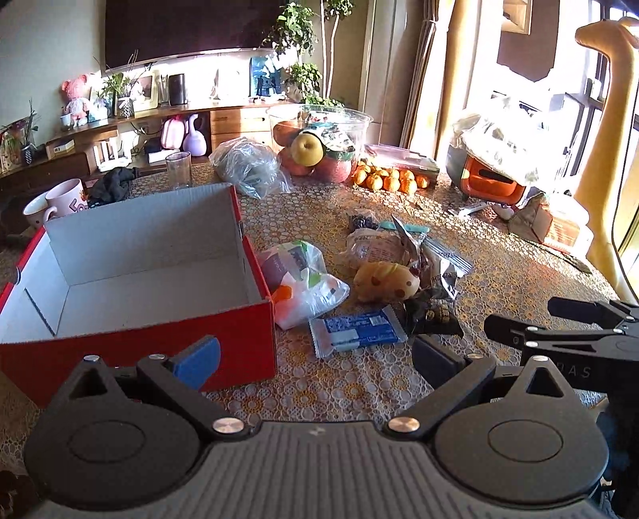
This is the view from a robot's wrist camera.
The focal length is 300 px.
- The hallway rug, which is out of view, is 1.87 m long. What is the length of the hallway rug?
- The hallway rug is 1.87 m long.
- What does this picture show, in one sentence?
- It shows a cluttered table in a home, with an open box, fruit and wrapped snacks on a patterned tablecloth, and black gripper parts in the foreground.
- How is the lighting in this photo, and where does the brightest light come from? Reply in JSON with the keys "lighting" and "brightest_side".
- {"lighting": "bright daylight with strong contrast", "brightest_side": "right"}
- camera distance: the blue snack bar at (x=356, y=330) less than the patterned tablecloth at (x=499, y=280)? (Y/N)
- Y
- the point at (x=194, y=24) or the red box at (x=160, y=339) nearer to camera
- the red box at (x=160, y=339)
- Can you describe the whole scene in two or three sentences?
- A table with a patterned cloth holds an open red and white box, packaged snacks, mugs, a clear bowl of fruit and a tray of small orange fruits. Behind it, a wooden shelf unit with ornaments and a pink teddy bear stands below a wall-mounted screen, and there are curtains and a window on the right. Black gripper parts fill the bottom of the view.
